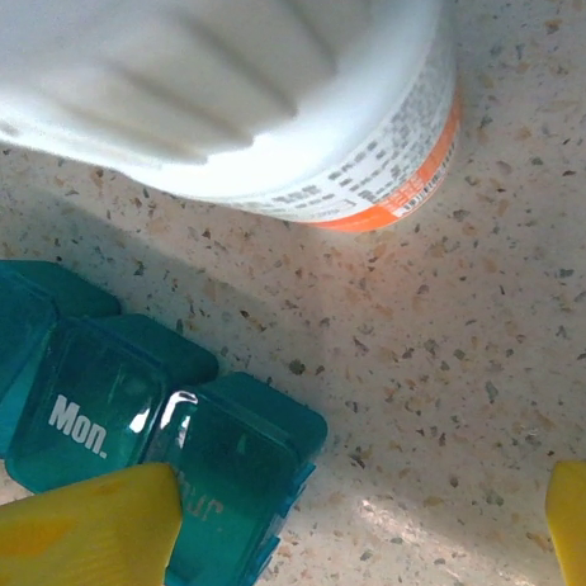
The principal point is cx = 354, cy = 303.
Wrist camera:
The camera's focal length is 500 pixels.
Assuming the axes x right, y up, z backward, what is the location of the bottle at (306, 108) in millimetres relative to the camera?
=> (-4, 15, -39)
